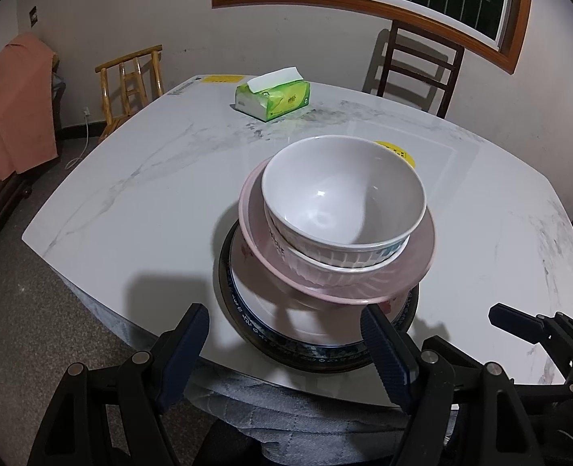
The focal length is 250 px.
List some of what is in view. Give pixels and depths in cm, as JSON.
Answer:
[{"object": "marble table", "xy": [144, 193], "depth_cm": 31.8}, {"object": "green tissue pack", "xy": [273, 97], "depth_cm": 41.5}]

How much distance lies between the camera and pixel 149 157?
37.4 cm

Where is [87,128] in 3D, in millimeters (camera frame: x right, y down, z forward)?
(-1700, -920, 1472)

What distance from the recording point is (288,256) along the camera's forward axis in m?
0.152

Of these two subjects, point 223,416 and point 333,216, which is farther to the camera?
point 223,416

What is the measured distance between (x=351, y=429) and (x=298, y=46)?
1317 mm

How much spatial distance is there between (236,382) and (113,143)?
0.518 m

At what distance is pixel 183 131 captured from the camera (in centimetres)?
42.5

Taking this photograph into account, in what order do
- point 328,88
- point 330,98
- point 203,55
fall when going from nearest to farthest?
point 330,98 < point 328,88 < point 203,55

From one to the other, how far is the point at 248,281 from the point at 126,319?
0.143 metres

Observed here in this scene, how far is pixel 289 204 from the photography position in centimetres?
19.5

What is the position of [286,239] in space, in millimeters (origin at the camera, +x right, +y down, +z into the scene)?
(0, 4, 148)

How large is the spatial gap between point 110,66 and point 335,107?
1.306m

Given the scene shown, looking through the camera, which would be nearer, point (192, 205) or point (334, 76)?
point (192, 205)

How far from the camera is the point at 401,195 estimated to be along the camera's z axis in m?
0.174

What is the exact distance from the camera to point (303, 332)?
0.187 metres

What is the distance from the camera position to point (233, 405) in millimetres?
245

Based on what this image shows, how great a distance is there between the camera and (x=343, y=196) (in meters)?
0.211
